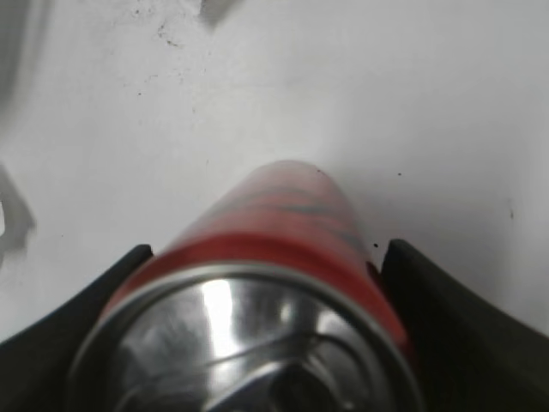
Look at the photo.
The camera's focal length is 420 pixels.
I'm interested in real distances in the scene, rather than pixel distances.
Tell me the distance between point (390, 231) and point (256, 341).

The segment joining point (390, 231) and point (256, 341) has a length of 5.7 in.

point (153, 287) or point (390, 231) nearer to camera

Between point (153, 287) and point (390, 231), the one closer to the camera is point (153, 287).

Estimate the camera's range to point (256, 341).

Along the camera's viewing axis, point (256, 341) is 2.7 in out.

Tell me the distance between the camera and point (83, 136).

Along the camera's viewing axis, point (83, 136) is 8.2 in out.

